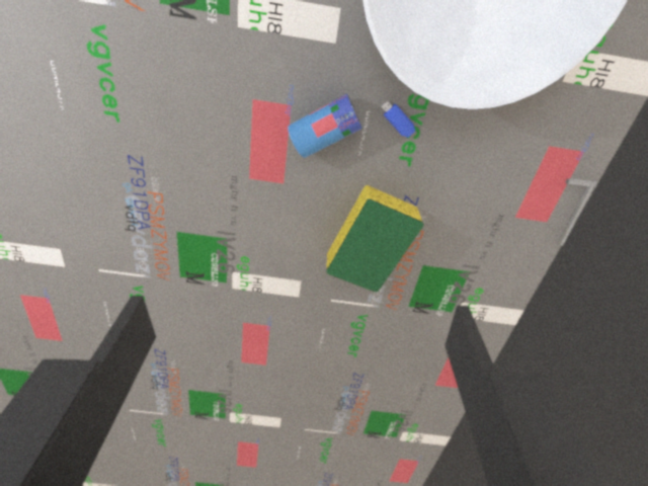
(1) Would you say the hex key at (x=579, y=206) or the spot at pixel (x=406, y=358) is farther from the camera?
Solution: spot at pixel (x=406, y=358)
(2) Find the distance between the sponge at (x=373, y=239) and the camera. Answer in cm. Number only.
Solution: 38.7
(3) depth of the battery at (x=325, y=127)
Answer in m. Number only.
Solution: 0.333
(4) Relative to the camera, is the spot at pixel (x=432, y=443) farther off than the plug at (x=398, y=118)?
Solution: yes
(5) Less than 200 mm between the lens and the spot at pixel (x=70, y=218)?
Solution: no
